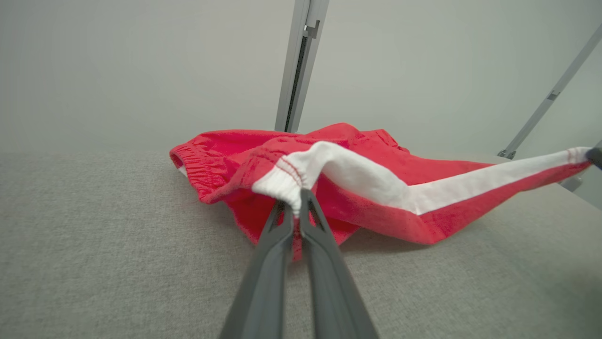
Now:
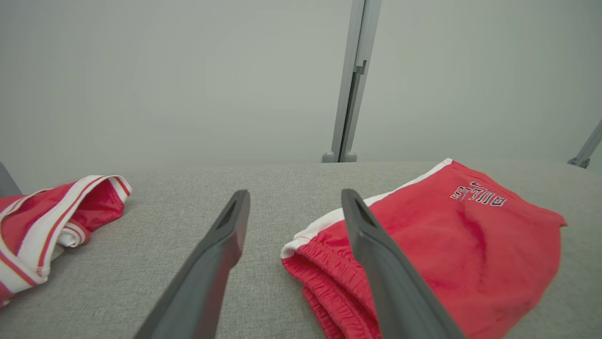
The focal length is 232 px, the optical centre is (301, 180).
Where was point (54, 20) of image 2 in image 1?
out of view
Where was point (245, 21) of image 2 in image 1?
out of view
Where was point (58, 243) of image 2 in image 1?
out of view
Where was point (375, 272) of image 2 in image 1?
on the gripper
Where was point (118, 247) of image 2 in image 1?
out of view
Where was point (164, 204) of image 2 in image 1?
out of view
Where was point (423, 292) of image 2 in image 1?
on the gripper
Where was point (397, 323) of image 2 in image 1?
on the gripper
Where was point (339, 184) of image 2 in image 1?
hidden
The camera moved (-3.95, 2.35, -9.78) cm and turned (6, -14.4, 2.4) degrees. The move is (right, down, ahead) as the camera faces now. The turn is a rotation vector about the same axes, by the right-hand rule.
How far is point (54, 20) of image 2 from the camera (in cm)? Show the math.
In image 1: out of view, so can't triangulate
Estimated depth ~ 45.6 cm
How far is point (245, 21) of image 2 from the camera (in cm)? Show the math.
In image 1: out of view, so can't triangulate
Estimated depth ~ 52.2 cm
